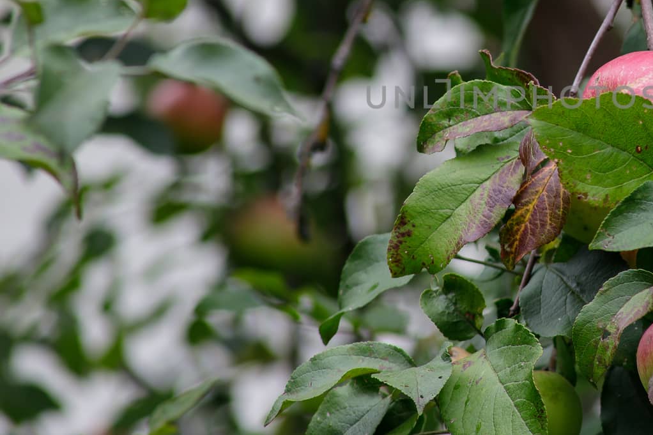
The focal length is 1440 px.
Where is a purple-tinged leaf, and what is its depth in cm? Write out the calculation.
Location: (454, 208)
Opposite edges: (391, 267), (519, 142)
Span in the image = √((519 - 391)² + (267 - 142)²) = 179 px
Real span ≈ 8.8 cm
Distance from the camera = focal length × real span / span in the image = 1440 × 8.8 / 179 = 70.8 cm
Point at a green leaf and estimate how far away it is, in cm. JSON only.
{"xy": [608, 145], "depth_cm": 67.8}
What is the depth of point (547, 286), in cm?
74.0
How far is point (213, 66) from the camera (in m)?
1.013
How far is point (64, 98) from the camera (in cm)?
91.8
